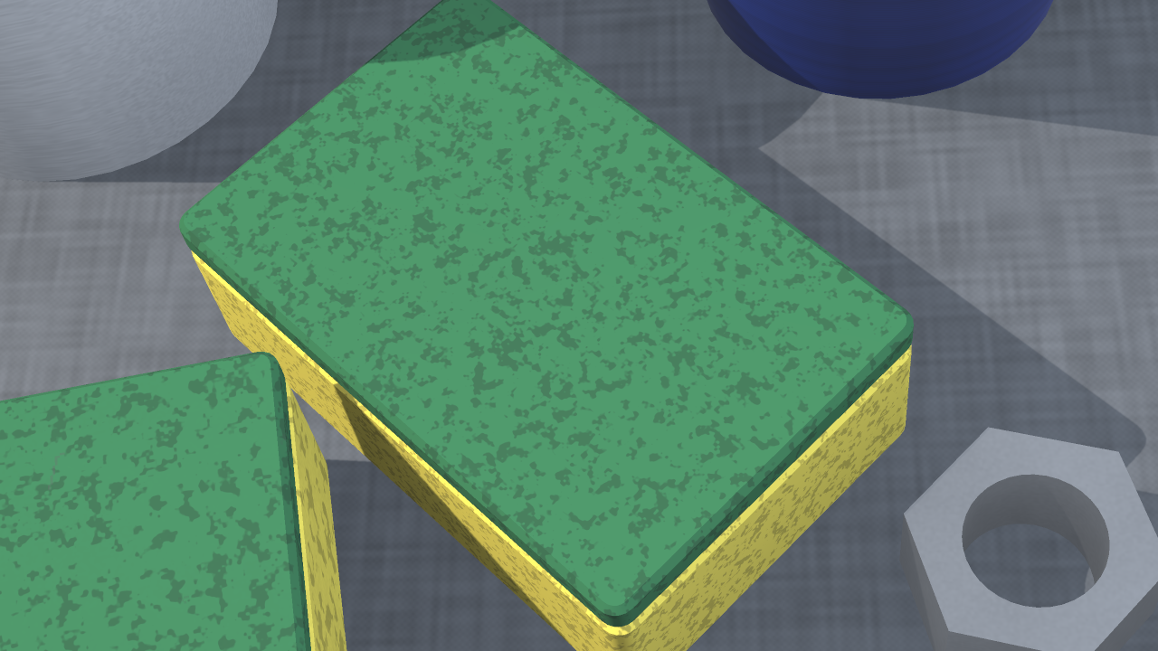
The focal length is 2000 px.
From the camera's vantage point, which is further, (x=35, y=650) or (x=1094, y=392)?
(x=1094, y=392)

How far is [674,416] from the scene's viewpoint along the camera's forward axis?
27.7 centimetres

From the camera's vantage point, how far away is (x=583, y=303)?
0.29 metres

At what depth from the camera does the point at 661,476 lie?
0.27m

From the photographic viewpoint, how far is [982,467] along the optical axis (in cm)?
28.6

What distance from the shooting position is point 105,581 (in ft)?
0.89

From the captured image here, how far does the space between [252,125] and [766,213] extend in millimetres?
105

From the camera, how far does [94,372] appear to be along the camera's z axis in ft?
1.08

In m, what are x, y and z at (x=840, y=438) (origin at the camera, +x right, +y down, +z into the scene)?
(0.037, 0.016, 0.286)

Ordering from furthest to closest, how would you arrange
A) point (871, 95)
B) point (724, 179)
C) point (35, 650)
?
point (871, 95) → point (724, 179) → point (35, 650)

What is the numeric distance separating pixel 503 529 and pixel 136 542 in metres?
0.05

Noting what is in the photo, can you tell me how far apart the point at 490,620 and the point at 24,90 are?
0.12 meters

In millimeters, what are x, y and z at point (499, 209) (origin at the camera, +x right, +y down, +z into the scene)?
(-12, -17, 297)

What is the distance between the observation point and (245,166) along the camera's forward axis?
1.002 feet

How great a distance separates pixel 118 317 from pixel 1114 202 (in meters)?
0.17

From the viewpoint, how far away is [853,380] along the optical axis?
10.90 inches

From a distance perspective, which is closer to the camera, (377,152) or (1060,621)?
(1060,621)
